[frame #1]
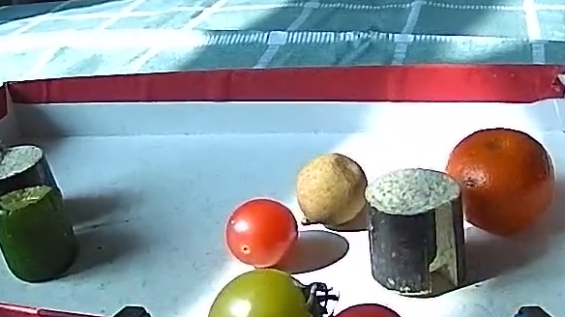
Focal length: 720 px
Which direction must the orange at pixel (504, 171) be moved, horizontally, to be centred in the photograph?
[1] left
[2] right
[1] left
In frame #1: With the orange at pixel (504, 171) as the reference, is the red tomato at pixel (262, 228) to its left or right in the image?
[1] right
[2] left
[2] left
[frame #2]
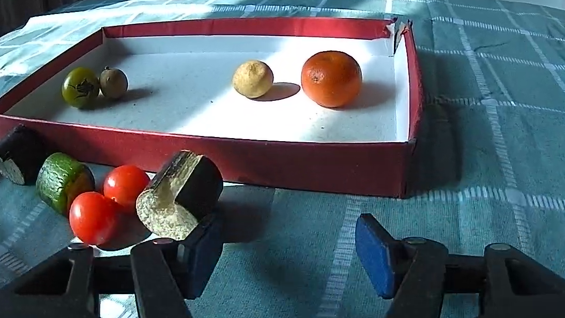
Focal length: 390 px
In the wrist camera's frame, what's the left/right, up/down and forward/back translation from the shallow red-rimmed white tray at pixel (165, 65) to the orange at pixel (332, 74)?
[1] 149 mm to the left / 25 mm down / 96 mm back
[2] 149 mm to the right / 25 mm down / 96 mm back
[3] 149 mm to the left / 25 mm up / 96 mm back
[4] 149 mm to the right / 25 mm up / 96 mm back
[2] 149 mm to the right / 25 mm down / 96 mm back
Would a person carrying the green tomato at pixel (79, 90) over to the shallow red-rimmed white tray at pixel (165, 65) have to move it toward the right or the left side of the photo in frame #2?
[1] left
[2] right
[2] right
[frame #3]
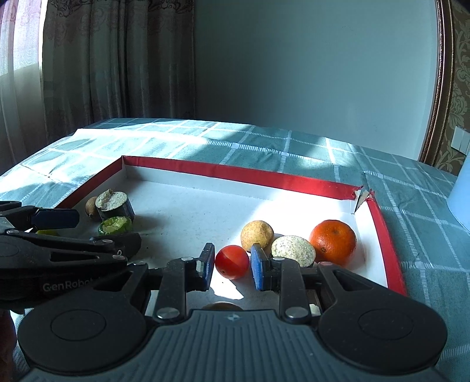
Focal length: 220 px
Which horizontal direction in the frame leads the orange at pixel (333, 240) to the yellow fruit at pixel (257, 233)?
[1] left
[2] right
[1] left
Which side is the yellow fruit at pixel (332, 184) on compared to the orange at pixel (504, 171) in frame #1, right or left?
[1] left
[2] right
[1] left
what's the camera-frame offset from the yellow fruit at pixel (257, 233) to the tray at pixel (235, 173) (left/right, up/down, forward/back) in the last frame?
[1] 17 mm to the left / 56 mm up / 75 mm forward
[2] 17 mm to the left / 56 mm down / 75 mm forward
[1] 17 mm to the left / 56 mm up / 75 mm forward
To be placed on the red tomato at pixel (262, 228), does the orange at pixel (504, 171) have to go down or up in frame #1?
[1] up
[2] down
[2] down
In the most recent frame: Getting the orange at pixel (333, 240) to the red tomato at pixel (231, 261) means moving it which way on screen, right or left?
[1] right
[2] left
[2] left
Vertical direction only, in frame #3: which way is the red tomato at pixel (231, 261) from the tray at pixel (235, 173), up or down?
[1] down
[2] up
[1] down
